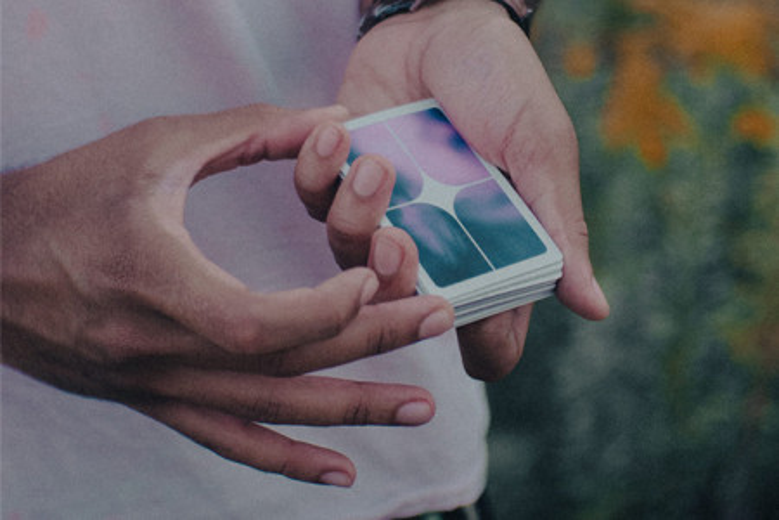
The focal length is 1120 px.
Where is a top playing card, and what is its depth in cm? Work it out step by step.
Location: (450, 201)
Edge pixels: (376, 115), (515, 276)
Size in the image = √((515 - 376)² + (276 - 115)²) = 213 px
Physical size ≈ 8.2 cm
Depth = focal length · physical size / size in the image = 1120 · 8.2 / 213 = 43.1 cm
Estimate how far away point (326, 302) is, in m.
0.357
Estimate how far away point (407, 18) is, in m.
0.488
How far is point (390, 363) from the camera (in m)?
0.484
